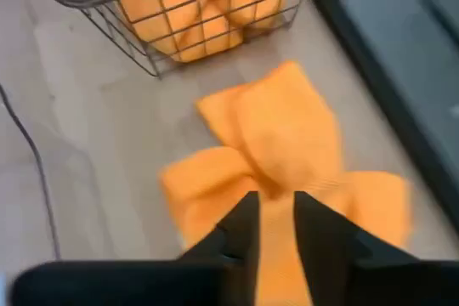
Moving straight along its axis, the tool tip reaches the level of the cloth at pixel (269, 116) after 0.15 m.
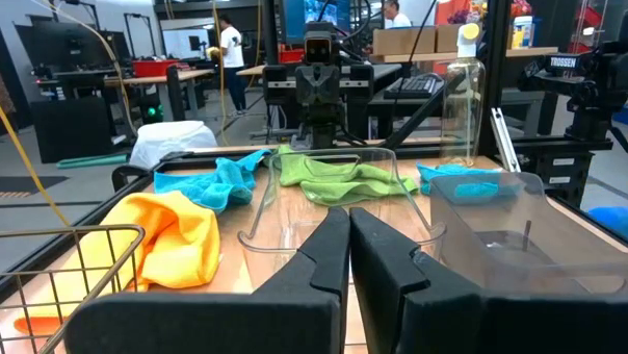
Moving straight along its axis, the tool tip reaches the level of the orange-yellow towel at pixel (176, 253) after 0.24 m.
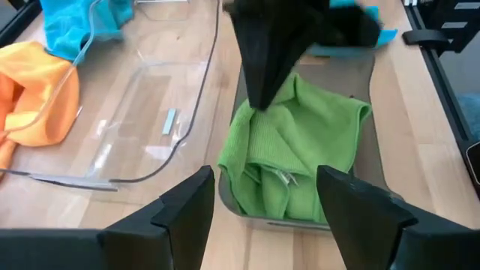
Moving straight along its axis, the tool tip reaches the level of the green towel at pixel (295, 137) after 0.13 m.
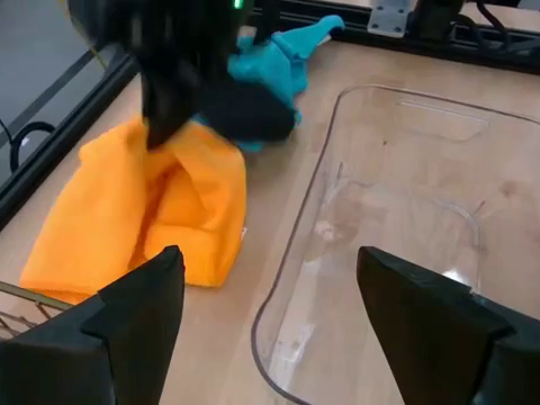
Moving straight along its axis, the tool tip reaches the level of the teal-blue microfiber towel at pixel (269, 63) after 0.34 m.
